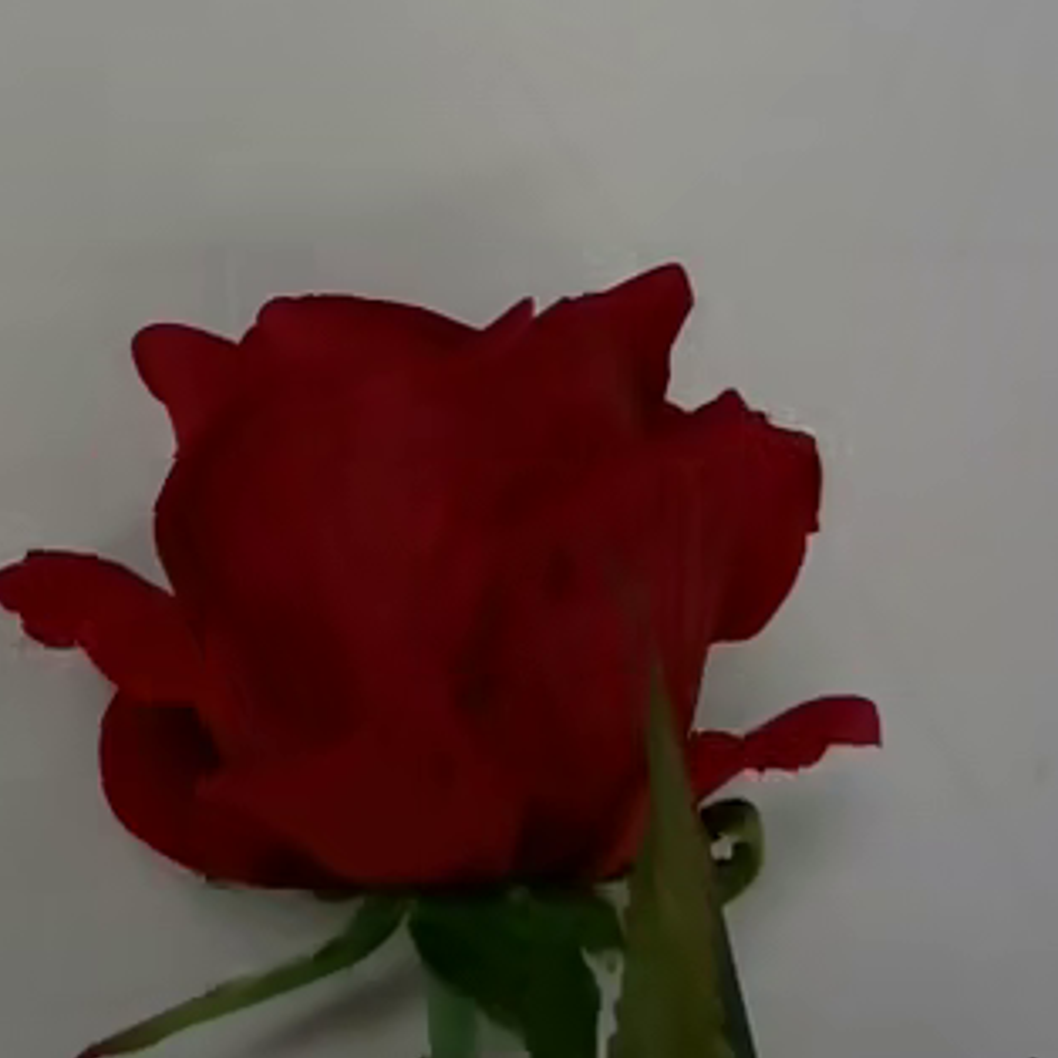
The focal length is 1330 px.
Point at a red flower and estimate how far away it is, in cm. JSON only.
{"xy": [399, 598], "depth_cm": 11.8}
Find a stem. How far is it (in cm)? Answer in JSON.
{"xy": [453, 1032], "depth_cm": 15.5}
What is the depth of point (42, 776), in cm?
16.0
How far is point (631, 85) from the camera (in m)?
0.213
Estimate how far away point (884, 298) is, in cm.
21.3
